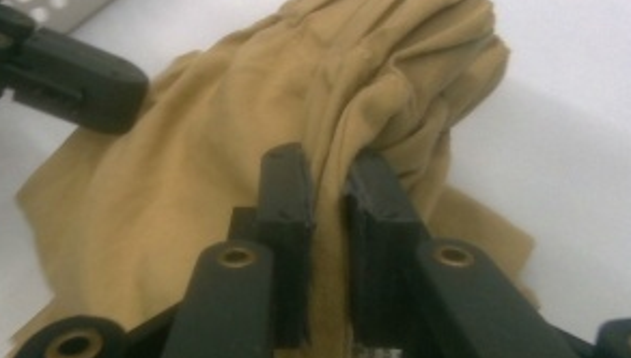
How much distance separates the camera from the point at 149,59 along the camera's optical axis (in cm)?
26.8

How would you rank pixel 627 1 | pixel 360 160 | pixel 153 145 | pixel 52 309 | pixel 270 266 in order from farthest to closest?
1. pixel 627 1
2. pixel 52 309
3. pixel 153 145
4. pixel 360 160
5. pixel 270 266

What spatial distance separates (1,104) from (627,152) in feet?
1.067

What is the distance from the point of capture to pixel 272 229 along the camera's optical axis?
0.075 meters

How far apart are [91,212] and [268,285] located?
0.097m

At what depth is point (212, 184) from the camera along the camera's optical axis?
0.421 ft

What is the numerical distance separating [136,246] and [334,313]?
6.6 centimetres

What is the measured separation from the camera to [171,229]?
0.409 feet

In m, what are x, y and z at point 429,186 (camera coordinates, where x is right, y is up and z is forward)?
(0.031, -0.002, 0.132)

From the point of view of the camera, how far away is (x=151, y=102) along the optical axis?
0.535 feet

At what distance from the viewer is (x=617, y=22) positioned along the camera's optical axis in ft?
0.785

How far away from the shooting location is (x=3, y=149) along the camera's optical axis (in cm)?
24.5

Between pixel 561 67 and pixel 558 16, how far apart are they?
37 millimetres

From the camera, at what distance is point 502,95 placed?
224 mm

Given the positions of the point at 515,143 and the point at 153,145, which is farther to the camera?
the point at 515,143

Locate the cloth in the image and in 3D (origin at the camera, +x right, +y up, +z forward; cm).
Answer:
[380,74], at (1.4, 2.3, 10.1)

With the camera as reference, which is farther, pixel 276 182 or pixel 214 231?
pixel 214 231

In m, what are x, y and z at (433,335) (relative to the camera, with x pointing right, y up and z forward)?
(0.015, -0.020, 0.064)
